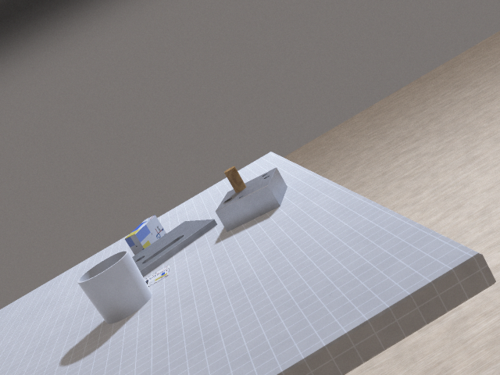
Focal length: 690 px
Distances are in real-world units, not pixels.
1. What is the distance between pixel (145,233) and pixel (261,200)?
29.8 centimetres.
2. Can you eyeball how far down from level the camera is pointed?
11 degrees.
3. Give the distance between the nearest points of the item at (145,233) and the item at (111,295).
23.6 centimetres.
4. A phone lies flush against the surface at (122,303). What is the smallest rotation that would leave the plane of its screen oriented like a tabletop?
87 degrees.
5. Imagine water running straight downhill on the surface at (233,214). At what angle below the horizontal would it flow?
90 degrees.
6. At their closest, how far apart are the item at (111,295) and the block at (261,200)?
15.6 centimetres.
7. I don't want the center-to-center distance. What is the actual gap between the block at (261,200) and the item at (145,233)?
19.4 centimetres.
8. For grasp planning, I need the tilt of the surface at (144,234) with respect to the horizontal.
90 degrees.
